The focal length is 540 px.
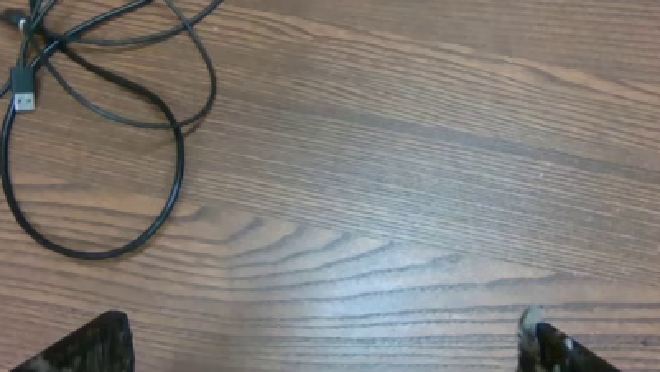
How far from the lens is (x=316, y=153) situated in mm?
387

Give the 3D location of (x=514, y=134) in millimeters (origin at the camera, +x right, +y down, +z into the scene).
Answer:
(140, -40, 403)

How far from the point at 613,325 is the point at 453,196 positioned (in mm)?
139

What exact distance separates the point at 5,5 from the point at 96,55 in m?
0.083

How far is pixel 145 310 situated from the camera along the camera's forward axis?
1.153ft

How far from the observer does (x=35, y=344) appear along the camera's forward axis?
1.120ft

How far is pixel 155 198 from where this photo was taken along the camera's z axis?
0.370 metres

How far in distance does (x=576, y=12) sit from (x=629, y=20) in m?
0.046

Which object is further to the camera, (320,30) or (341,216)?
(320,30)

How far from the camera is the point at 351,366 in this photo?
1.155 feet

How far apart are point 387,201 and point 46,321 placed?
237 mm

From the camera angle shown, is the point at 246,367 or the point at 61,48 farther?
the point at 61,48

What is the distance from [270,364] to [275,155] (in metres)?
0.141

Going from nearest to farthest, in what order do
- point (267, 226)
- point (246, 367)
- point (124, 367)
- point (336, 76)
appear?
1. point (124, 367)
2. point (246, 367)
3. point (267, 226)
4. point (336, 76)

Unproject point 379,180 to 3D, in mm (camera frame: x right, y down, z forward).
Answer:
(36, -5, 386)

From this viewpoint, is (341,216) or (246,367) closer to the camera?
(246,367)

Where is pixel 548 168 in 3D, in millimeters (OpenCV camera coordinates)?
(164, -13, 398)

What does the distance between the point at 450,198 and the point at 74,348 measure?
1.087 feet

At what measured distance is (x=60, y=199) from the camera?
0.365 meters

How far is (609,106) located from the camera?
415 mm

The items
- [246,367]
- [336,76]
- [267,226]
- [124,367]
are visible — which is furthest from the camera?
[336,76]

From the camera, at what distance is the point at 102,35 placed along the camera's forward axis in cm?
39.9

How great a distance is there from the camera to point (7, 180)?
0.364 metres
